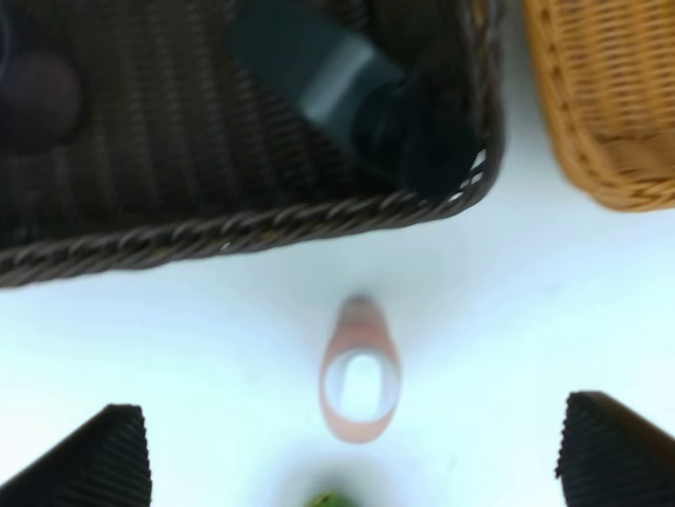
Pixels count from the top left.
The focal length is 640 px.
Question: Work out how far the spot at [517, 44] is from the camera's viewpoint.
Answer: approximately 34.1 centimeters

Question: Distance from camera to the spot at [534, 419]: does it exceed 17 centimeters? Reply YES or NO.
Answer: YES

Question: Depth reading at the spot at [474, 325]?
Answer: approximately 33.6 centimeters

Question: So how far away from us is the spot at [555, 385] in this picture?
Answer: approximately 33.3 centimeters

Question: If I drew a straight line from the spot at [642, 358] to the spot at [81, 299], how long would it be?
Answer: approximately 29.3 centimeters

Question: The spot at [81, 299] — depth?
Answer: approximately 34.1 centimeters

